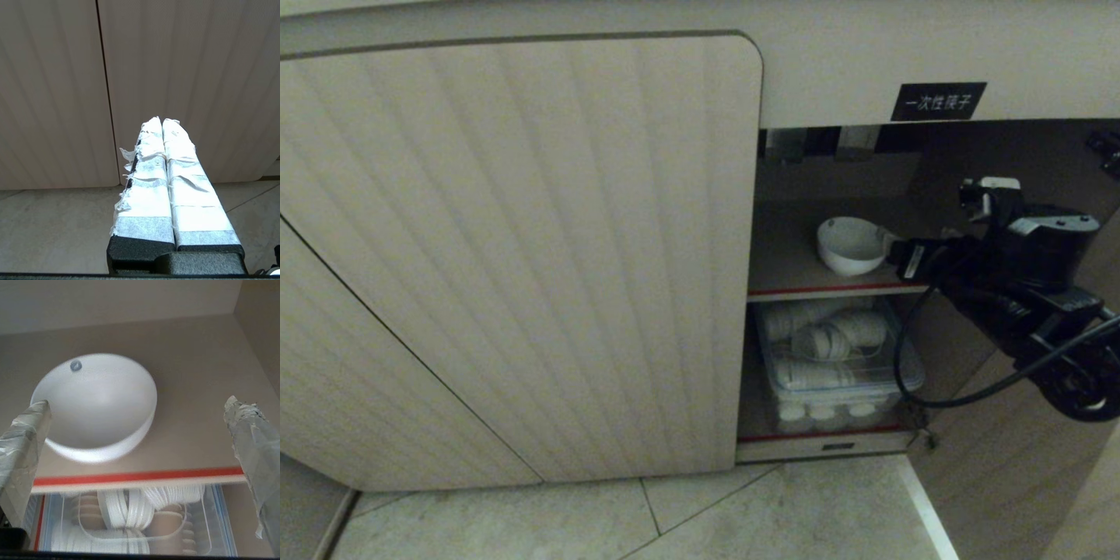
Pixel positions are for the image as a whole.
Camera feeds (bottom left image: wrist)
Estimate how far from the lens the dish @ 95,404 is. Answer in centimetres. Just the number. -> 29
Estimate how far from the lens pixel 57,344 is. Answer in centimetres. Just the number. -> 39
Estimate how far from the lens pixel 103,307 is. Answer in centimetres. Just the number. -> 39
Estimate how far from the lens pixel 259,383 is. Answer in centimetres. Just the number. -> 32
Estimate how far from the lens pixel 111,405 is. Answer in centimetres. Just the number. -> 29
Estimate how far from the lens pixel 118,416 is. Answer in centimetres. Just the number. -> 28
